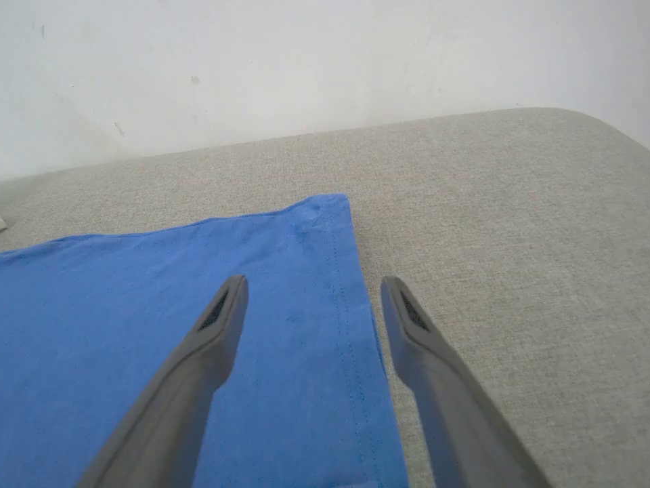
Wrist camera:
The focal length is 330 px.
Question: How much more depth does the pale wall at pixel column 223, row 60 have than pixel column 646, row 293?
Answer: 231mm

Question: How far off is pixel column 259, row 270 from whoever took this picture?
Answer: 202mm

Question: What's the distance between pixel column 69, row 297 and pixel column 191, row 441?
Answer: 183mm

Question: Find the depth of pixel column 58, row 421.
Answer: 142mm

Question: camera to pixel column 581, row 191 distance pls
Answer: 249mm

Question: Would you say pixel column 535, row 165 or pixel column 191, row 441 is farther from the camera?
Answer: Pixel column 535, row 165

